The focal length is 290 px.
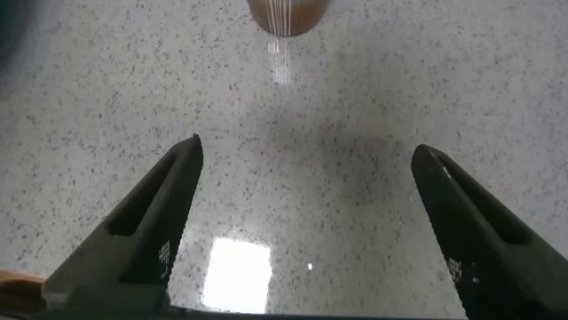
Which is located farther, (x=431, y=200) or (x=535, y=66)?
(x=535, y=66)

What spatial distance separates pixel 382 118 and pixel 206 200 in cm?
17.3

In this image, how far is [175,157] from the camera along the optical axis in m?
0.102

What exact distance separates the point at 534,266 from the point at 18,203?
0.358 meters

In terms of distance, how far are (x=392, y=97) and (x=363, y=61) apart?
42 millimetres

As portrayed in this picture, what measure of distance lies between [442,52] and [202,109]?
0.224 meters

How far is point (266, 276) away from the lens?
9.92 inches

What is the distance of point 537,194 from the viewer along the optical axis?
251 mm

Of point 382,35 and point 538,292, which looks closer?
point 538,292

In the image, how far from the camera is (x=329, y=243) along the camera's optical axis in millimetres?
252

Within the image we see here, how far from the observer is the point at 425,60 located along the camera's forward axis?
0.259 m

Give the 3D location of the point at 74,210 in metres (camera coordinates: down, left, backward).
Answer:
(0.043, 0.188, -0.259)

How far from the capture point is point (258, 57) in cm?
26.3

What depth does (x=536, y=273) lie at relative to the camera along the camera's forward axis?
68mm

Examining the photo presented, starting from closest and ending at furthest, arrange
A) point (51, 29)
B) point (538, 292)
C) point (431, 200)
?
point (538, 292), point (431, 200), point (51, 29)

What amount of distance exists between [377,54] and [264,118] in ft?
0.386

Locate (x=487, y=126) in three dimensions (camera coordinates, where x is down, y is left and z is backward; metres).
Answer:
(-0.033, -0.184, -0.255)

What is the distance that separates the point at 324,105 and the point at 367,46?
6.7cm

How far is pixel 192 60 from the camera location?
0.264 metres

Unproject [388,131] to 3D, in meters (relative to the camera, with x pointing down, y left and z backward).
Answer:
(-0.029, -0.095, -0.257)

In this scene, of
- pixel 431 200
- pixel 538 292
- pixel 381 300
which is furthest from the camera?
pixel 381 300

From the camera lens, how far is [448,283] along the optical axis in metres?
0.248
